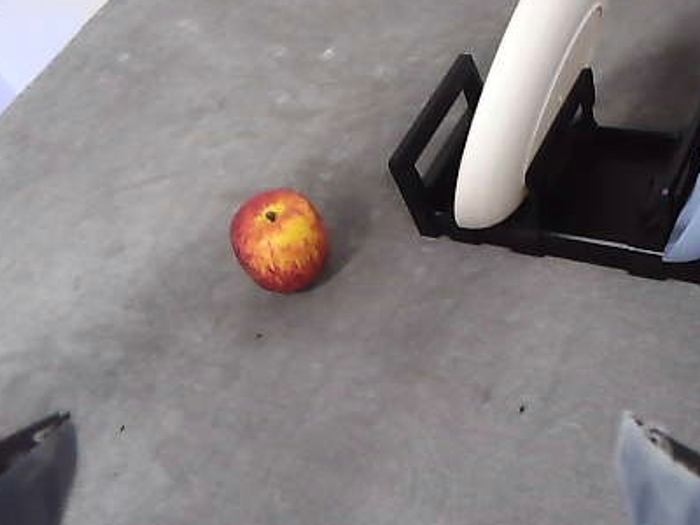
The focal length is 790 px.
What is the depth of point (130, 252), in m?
0.71
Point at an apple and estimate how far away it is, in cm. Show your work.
Pixel: (279, 237)
Endpoints: (243, 202), (317, 276)
Span in the image = sqrt((317 - 243)^2 + (276 - 202)^2) = 105 px
Real span ≈ 7.9 cm
Distance from the camera = focal length * real span / span in the image = 790 * 7.9 / 105 = 59.4 cm
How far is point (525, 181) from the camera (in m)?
0.50
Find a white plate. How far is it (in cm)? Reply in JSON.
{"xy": [536, 76], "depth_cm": 42.3}
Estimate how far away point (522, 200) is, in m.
0.51
